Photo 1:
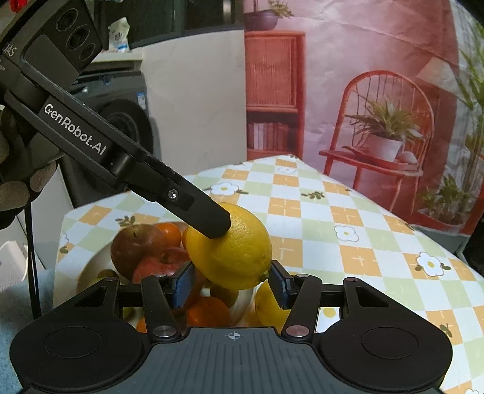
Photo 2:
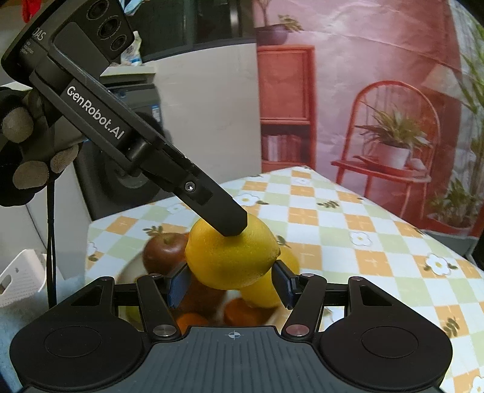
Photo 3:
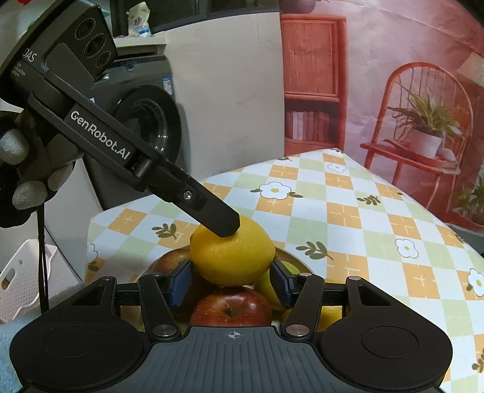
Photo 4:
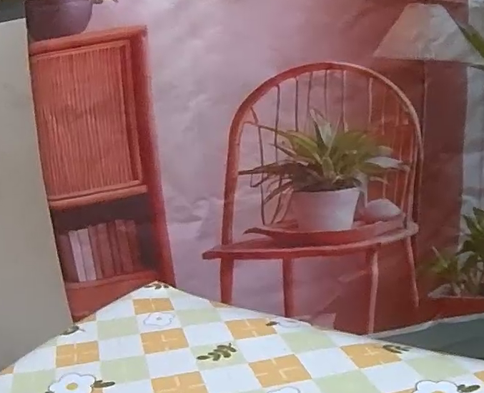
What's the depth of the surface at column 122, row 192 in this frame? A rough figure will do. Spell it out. ninety-four centimetres
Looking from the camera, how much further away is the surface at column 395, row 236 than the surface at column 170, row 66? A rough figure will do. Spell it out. eighteen centimetres
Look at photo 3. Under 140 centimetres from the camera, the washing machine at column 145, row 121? yes
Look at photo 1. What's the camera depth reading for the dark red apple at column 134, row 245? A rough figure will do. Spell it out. twenty centimetres
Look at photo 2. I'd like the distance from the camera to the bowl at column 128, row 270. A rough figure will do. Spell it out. twenty-six centimetres
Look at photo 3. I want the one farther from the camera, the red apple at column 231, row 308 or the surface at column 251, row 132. the surface at column 251, row 132
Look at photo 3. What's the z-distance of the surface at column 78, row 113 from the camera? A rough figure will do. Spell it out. seven centimetres
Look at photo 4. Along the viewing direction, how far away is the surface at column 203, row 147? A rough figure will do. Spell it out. ninety-six centimetres
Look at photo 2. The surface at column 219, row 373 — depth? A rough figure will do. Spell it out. four centimetres
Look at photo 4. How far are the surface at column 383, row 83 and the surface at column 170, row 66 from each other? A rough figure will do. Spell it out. forty-one centimetres
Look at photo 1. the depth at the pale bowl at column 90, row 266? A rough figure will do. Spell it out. twenty-two centimetres
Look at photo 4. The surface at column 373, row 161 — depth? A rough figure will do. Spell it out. one hundred four centimetres
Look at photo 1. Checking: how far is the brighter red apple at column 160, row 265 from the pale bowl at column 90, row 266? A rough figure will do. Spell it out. twelve centimetres
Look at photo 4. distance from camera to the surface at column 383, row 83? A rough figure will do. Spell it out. one hundred centimetres
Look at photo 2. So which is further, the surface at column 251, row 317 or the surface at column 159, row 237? the surface at column 159, row 237
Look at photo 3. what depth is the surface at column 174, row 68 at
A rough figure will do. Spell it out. one hundred centimetres
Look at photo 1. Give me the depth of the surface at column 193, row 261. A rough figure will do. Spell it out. thirteen centimetres
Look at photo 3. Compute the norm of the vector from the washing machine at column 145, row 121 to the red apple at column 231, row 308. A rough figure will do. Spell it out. one hundred twelve centimetres
